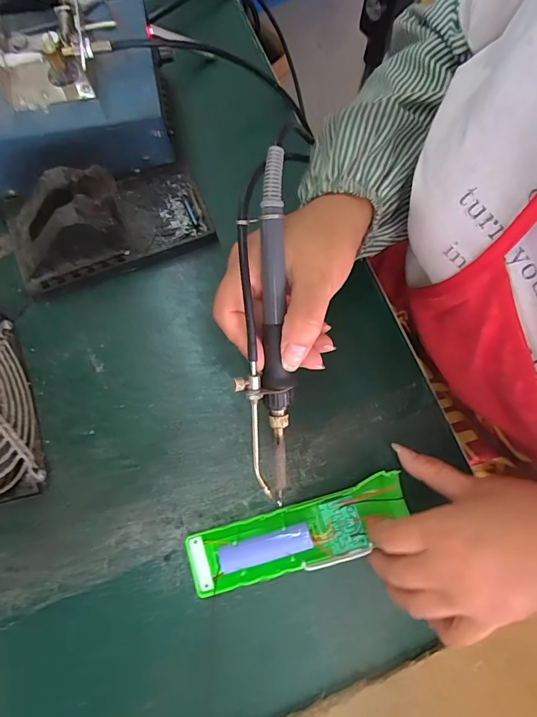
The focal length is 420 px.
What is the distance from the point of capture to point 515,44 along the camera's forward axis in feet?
0.665

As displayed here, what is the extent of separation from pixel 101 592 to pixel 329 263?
285 millimetres

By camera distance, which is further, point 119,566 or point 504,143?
point 119,566

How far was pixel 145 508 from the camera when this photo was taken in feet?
1.059

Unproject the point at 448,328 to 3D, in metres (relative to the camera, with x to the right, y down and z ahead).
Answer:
(0.124, -0.020, 0.290)

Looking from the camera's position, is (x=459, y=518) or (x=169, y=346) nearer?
(x=459, y=518)

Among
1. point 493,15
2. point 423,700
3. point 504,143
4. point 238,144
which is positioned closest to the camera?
point 504,143

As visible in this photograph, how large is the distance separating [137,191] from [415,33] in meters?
0.250

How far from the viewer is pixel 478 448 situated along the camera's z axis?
37.3cm

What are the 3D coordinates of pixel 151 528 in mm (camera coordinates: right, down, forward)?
(-89, 129, 320)

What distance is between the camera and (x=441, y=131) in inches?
9.73

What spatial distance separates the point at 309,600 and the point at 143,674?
128 mm

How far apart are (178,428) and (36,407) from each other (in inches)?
4.54

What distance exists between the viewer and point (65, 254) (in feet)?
1.058

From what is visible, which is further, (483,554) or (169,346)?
(169,346)

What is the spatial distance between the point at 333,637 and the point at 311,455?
130 mm

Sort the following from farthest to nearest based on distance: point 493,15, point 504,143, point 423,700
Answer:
point 423,700 > point 493,15 > point 504,143

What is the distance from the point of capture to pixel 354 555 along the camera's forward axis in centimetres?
29.0

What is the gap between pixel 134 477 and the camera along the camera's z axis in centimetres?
32.6

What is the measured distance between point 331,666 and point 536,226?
1.038 feet

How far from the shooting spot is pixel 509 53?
0.205 meters

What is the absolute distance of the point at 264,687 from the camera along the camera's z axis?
0.303 meters

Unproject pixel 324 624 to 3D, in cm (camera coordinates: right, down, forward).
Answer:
(4.1, 19.4, 30.9)
